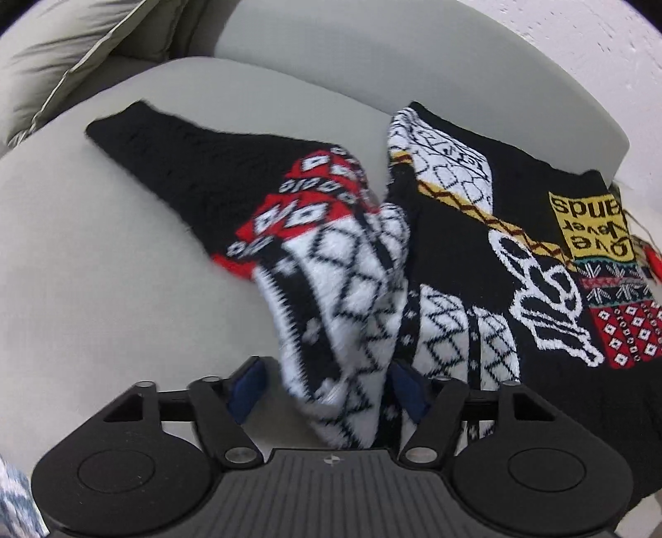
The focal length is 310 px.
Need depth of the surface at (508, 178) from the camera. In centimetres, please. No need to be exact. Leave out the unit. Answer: 37
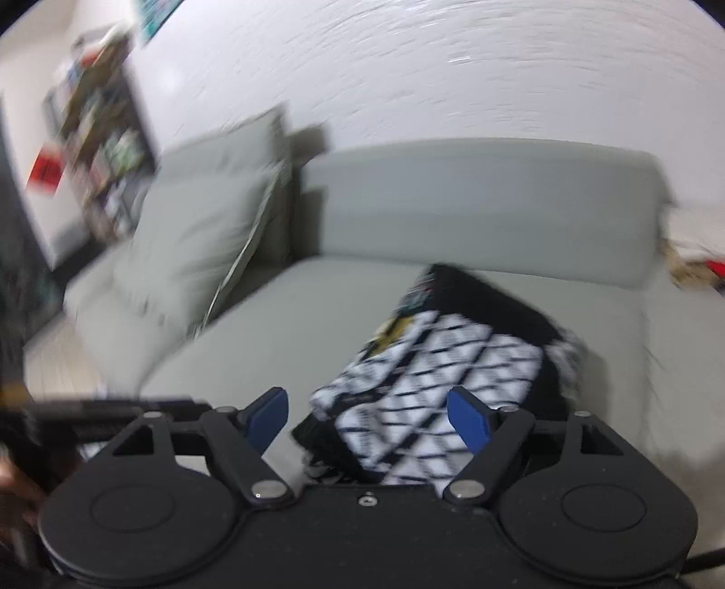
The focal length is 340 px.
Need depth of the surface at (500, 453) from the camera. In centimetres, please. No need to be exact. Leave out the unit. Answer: 7
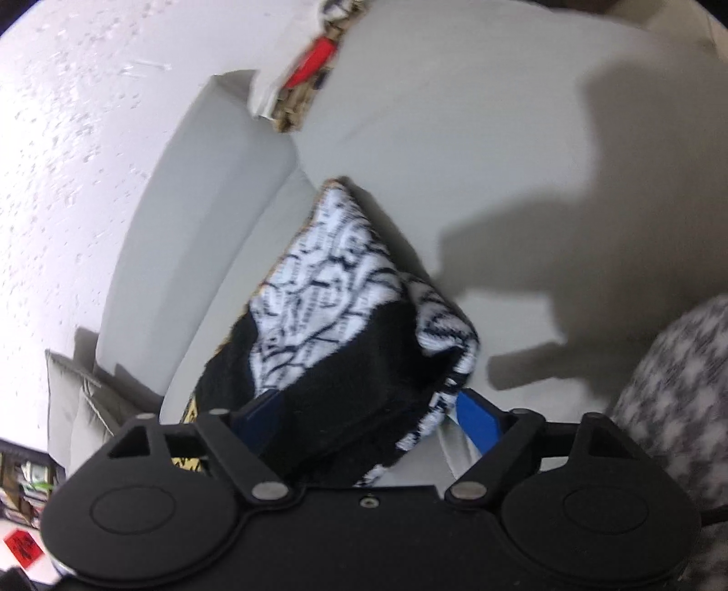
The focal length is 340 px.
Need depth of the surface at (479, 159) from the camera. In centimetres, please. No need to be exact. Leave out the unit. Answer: 18
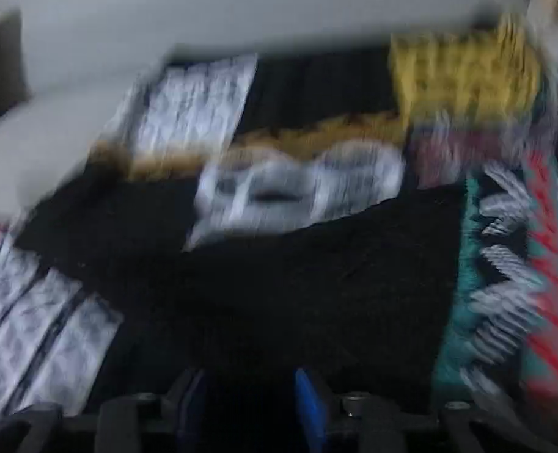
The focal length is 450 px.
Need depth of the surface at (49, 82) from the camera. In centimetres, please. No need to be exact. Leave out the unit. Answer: 70
